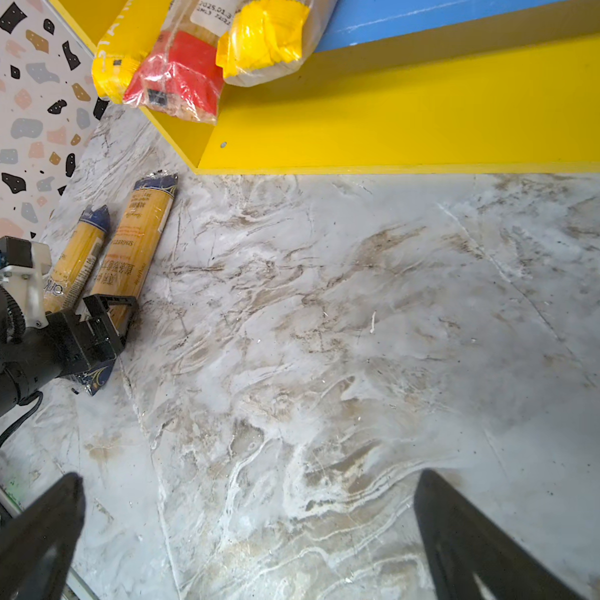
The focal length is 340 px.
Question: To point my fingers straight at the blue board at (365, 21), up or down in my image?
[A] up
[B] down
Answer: A

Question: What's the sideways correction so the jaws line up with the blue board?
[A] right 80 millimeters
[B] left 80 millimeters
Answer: A

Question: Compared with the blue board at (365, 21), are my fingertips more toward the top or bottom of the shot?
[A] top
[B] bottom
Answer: B

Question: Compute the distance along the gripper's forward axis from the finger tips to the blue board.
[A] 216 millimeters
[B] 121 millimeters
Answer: A

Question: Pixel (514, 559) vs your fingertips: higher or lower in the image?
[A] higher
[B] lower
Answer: B

